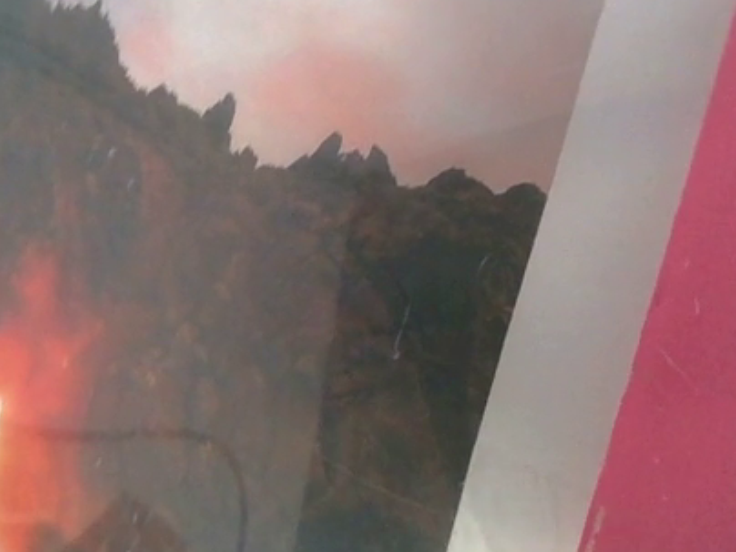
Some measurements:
(1) Camera-to-pixel column 616, row 252 range in centimetres?
Solution: 11.4 centimeters
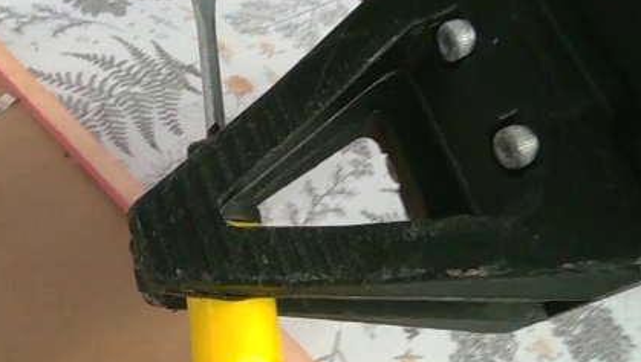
(2) Camera-to-pixel column 6, row 310 range in centimetres?
Solution: 28.0 centimeters
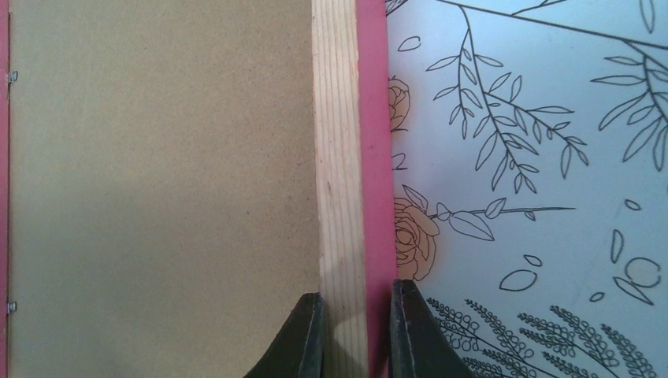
(3) Camera-to-pixel column 144, row 280 range in centimetres?
Solution: 15.8 centimeters
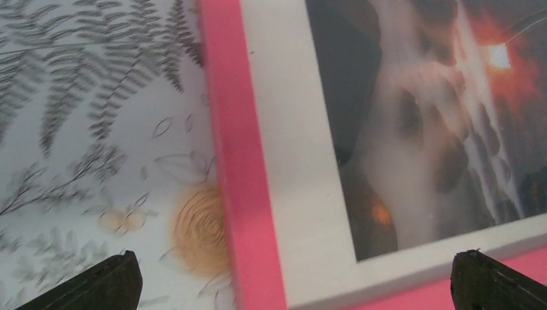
(4) Camera-to-pixel column 113, row 136 range in centimetres?
Solution: 16.1 centimeters
